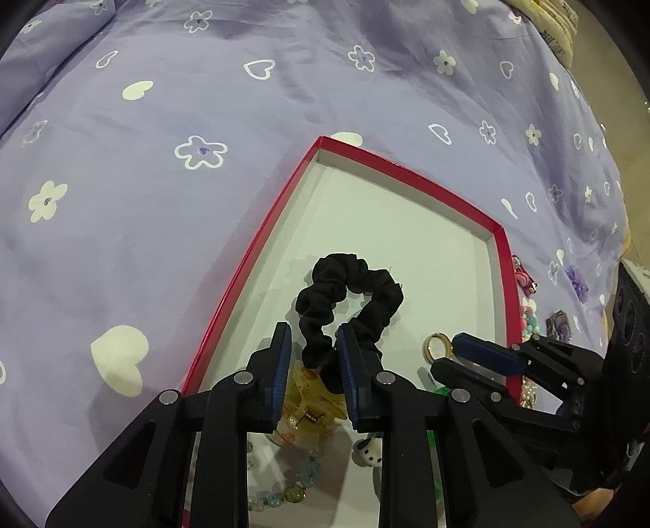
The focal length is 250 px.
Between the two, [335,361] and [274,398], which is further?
[335,361]

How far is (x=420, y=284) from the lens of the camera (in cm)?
17.8

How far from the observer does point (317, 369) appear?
0.12 m

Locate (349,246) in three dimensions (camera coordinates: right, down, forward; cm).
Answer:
(2.6, -1.5, 17.9)

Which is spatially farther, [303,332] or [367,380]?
[303,332]

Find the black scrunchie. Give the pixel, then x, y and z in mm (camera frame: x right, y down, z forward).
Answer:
(349, 301), at (23, 21, 158)

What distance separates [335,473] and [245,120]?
10.71 inches

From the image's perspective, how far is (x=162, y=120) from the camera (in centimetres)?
16.5

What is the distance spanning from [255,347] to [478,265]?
21.2cm

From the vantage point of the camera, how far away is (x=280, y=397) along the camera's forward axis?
77mm

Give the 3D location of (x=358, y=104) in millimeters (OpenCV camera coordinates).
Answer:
(52, -188, 242)

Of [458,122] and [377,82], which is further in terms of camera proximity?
[458,122]

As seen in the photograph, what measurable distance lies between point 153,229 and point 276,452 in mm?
147

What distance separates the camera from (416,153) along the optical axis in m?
0.24

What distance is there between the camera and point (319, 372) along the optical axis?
4.48 inches

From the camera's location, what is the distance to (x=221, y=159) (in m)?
0.17

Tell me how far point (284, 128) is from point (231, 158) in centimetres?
6.5

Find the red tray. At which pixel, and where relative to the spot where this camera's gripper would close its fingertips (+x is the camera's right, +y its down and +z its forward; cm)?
(260,240), offset (-3.0, -5.0, 0.9)

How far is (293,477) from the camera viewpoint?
0.321ft
